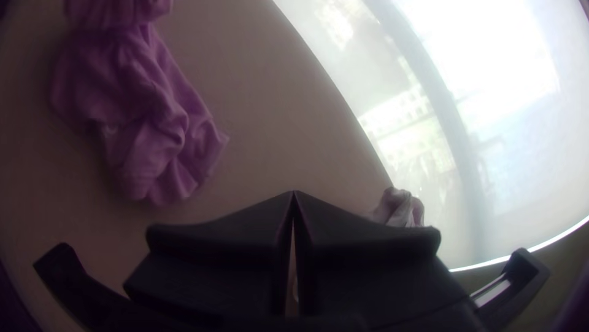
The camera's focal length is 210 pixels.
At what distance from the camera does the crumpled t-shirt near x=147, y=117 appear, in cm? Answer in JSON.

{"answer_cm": 14.2}

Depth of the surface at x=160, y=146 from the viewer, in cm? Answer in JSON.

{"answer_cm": 14.7}

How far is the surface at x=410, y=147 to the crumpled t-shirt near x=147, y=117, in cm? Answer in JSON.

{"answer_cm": 57.9}

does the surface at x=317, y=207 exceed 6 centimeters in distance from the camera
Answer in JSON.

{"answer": true}

